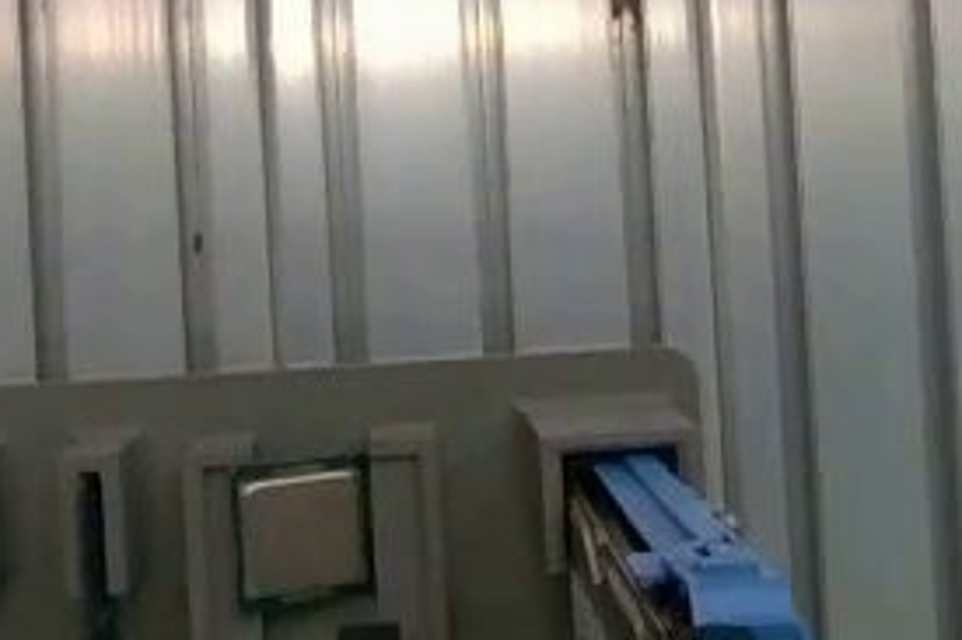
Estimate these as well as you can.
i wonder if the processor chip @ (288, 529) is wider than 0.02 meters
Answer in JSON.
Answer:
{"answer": true}
